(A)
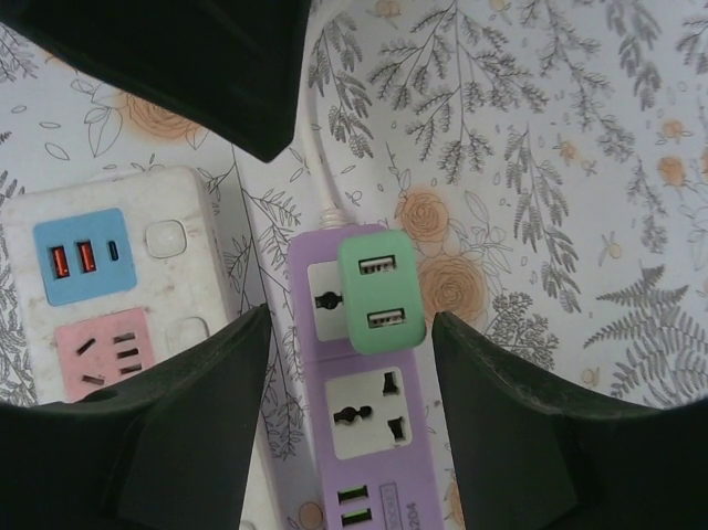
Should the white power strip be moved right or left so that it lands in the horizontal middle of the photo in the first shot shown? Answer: right
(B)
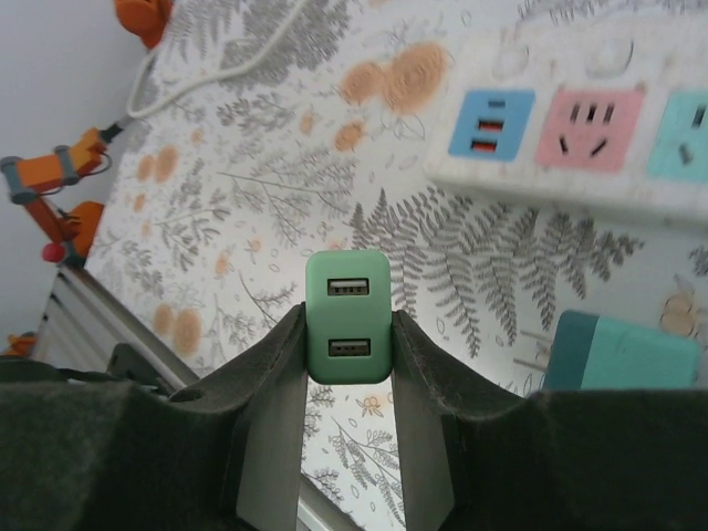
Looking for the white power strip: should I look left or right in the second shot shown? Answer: right
